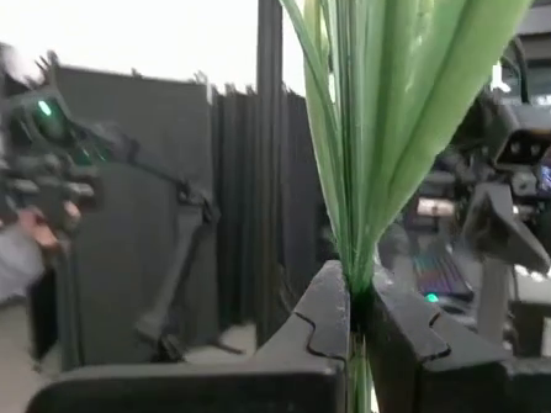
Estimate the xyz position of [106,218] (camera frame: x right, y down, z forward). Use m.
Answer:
(-0.909, 0.068, 2.293)

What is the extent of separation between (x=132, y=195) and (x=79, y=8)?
1.558 meters

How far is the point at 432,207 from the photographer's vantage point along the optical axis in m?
0.326

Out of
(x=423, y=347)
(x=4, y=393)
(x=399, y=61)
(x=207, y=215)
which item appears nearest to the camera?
(x=423, y=347)

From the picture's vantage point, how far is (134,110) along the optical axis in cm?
227.9

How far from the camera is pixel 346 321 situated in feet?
0.231

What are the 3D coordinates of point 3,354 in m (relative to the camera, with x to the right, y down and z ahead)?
(-1.752, 0.961, 2.790)

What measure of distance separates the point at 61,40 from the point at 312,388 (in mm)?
3510

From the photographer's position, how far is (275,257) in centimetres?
68.2

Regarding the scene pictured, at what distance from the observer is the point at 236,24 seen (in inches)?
116.20

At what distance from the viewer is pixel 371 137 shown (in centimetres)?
9.0

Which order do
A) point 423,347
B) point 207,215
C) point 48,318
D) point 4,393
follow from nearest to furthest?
point 423,347 → point 207,215 → point 4,393 → point 48,318

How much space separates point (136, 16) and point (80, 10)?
411 millimetres

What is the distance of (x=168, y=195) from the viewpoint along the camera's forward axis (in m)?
2.480

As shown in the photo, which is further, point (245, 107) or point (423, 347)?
point (245, 107)

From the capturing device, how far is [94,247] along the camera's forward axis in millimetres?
2282

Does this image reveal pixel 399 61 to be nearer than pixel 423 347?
No

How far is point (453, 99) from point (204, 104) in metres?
2.580

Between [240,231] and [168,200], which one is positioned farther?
[240,231]

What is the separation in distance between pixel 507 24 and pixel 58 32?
3.503 meters

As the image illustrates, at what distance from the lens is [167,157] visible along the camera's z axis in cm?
243.1

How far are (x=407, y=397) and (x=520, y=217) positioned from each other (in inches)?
12.25

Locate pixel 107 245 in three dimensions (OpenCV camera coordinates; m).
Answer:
(-0.916, 0.219, 2.324)
